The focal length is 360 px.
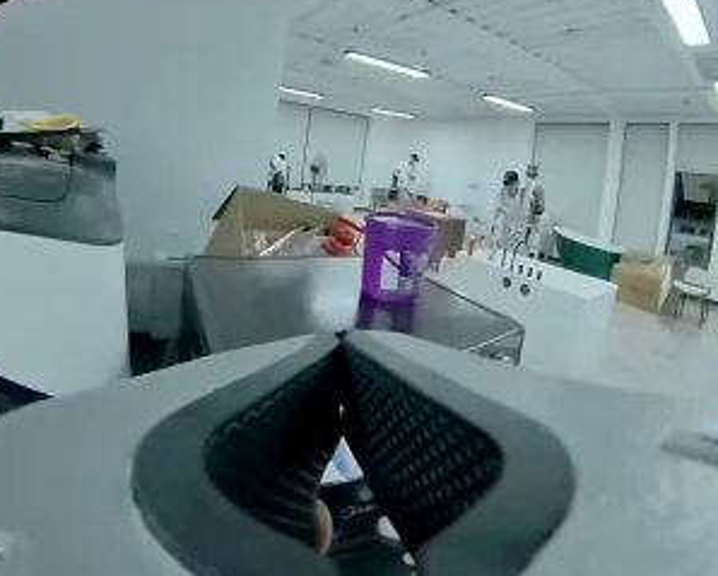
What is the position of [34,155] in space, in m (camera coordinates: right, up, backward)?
(-0.550, 0.177, -0.461)

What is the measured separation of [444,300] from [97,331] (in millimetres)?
688

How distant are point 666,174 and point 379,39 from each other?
4.74m

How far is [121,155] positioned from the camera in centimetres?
137.1

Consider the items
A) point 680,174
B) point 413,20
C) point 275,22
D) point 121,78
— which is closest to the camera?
point 121,78

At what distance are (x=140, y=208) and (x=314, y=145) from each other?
4.17 metres

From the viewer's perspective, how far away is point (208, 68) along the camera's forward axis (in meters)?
1.40

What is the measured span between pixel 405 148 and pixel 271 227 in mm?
5032

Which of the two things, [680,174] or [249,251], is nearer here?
[249,251]

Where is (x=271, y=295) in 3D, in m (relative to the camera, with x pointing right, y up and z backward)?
(-0.177, -0.019, -0.749)

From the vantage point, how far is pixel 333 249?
1298 mm

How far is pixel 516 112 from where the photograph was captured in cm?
507.0

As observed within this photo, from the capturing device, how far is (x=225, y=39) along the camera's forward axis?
4.512ft

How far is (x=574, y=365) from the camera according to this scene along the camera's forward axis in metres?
2.89

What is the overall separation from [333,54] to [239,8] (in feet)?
9.07

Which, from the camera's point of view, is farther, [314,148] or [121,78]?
[314,148]

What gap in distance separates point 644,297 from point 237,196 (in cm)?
499.5

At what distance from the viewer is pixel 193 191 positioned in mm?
1640

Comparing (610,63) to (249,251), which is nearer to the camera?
(249,251)

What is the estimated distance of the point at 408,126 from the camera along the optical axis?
5838 millimetres

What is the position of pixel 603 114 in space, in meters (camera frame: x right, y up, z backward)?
(3.889, 2.398, -4.619)

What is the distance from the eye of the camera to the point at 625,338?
3546mm

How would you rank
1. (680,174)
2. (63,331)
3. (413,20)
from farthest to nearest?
(680,174) → (413,20) → (63,331)
